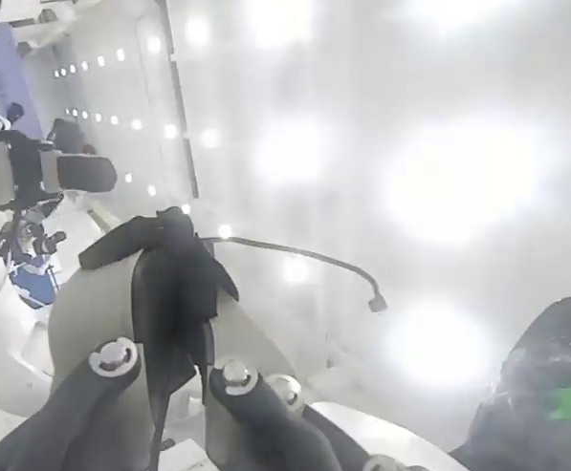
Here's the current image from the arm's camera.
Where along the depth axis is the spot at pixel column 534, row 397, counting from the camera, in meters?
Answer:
0.479 meters
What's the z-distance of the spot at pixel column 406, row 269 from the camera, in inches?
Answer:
195.4 inches
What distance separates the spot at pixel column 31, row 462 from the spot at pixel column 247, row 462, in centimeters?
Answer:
4.1 centimeters
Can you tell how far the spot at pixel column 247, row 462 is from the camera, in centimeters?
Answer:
8.2 centimeters
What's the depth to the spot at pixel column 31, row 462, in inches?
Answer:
2.4 inches
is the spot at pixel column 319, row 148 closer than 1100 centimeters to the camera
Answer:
yes
